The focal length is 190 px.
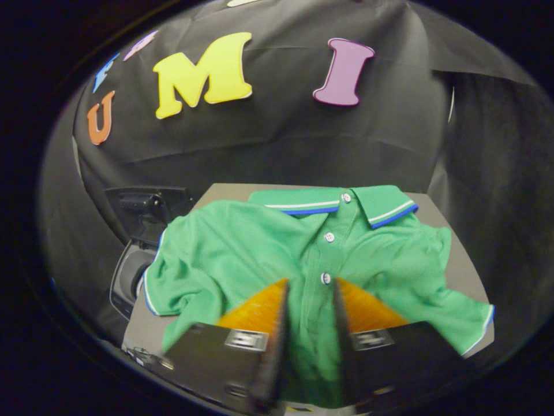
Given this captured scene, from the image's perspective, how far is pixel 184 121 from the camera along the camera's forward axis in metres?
0.525

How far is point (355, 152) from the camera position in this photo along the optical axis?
57.8 cm

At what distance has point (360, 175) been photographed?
0.631 m

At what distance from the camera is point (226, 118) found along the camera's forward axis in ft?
1.729

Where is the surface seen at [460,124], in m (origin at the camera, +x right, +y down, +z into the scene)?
(0.524, -0.309, 0.305)

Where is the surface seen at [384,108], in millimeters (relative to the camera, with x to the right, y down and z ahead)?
(318, -375, 453)

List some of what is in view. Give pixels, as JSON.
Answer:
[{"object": "grey table", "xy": [462, 266]}, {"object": "green polo shirt", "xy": [240, 248]}, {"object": "lowest visible button", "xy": [326, 278]}, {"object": "washing machine", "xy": [127, 277]}]

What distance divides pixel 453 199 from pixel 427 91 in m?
0.435

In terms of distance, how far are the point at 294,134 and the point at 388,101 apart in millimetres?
336

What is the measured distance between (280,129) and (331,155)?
0.649ft

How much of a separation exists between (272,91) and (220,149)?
27.1 cm

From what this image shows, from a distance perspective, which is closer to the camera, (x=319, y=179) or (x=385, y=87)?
(x=385, y=87)

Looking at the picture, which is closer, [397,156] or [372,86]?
[372,86]

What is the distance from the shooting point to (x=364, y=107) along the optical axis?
0.468m

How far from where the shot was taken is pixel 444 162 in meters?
0.429

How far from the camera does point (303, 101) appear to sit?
48.3cm

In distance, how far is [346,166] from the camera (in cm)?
61.4
